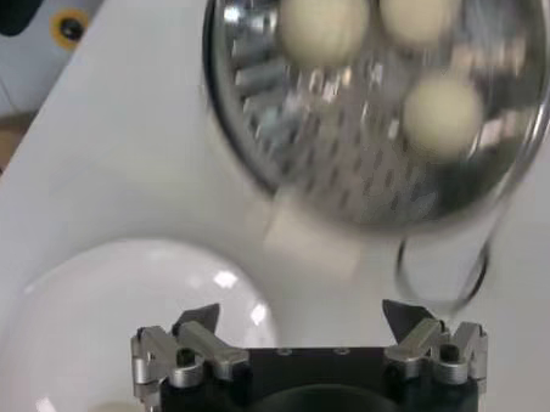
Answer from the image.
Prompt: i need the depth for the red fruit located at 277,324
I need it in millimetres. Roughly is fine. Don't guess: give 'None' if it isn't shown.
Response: None

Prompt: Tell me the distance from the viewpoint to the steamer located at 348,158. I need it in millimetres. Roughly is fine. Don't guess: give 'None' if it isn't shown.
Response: The camera is 371 mm from the steamer located at 348,158.

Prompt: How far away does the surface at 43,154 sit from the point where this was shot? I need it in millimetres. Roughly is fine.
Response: Roughly 435 mm from the viewpoint.

